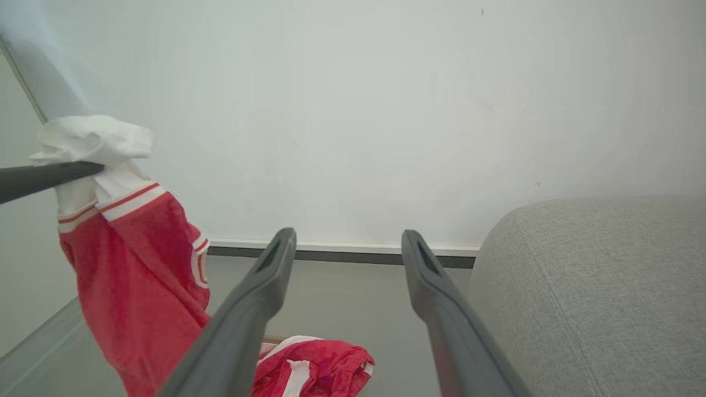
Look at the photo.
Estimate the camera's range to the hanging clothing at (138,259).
Seen from the camera, the hanging clothing at (138,259) lies at a depth of 23.6 centimetres.
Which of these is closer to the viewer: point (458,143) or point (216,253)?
Of point (216,253) and point (458,143), the one nearer the lens is point (458,143).
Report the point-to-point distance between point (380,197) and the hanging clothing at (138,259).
A straight line from point (380,197) to the hanging clothing at (138,259) would be 55.2 centimetres long.
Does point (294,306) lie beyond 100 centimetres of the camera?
no
